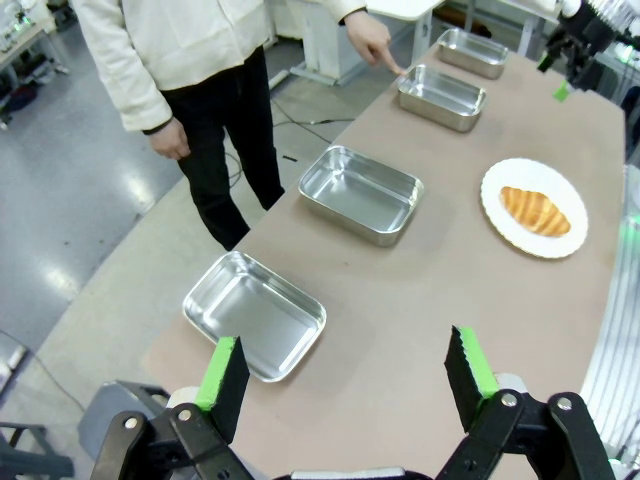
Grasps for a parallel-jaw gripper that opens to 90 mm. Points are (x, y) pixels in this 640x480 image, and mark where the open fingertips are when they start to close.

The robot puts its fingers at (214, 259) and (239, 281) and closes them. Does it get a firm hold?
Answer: Yes

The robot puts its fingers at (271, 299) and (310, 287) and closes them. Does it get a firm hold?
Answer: Yes

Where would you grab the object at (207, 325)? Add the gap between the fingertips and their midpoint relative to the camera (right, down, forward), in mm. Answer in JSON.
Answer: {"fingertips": [[268, 301], [297, 275]], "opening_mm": 56, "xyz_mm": [-53, 62, 519]}

